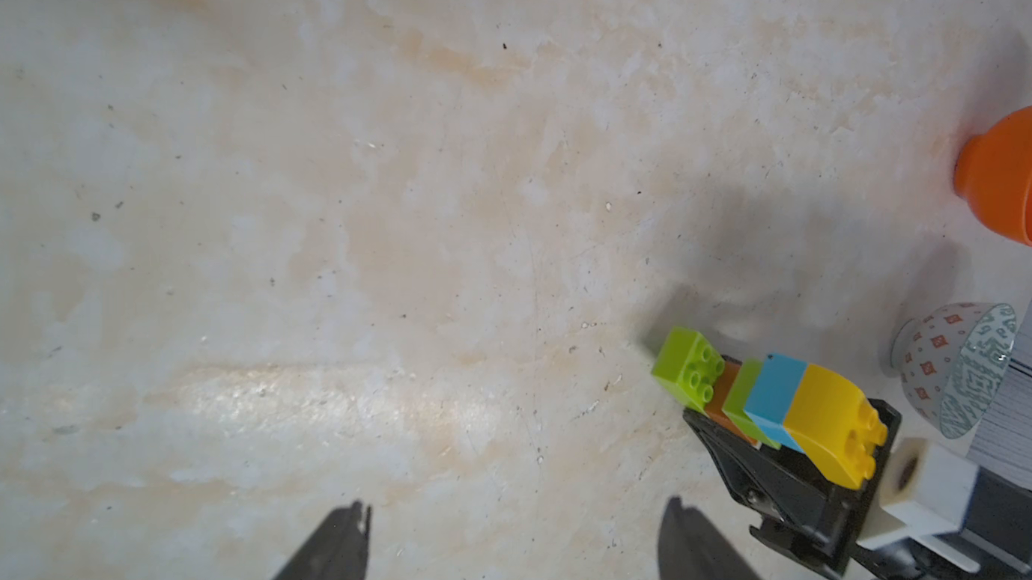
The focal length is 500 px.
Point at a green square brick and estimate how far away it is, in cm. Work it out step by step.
Position in the image: (690, 364)
Opposite edges: (674, 396), (705, 339)
Apparent size = sqrt((705 - 674)^2 + (396 - 339)^2) = 65 px
True size ≈ 3.6 cm
Depth = focal length * true size / apparent size = 500 * 3.6 / 65 = 27.7 cm
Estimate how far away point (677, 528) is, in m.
0.084
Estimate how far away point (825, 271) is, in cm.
38.0
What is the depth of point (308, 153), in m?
0.197
